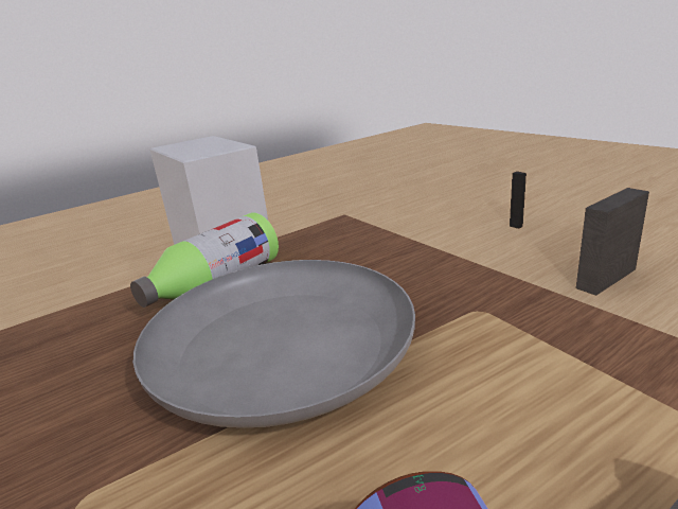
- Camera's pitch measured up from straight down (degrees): 66 deg
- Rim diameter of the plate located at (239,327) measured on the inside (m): 0.243m
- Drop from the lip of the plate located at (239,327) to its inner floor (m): 0.028m
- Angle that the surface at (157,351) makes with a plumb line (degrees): 54 deg
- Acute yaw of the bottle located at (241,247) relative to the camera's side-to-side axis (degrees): 51 deg
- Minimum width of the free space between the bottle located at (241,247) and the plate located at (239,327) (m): 0.005m
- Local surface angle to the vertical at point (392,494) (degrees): 74 deg
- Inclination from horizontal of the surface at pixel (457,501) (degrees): 25 deg
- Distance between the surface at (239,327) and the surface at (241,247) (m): 0.112m
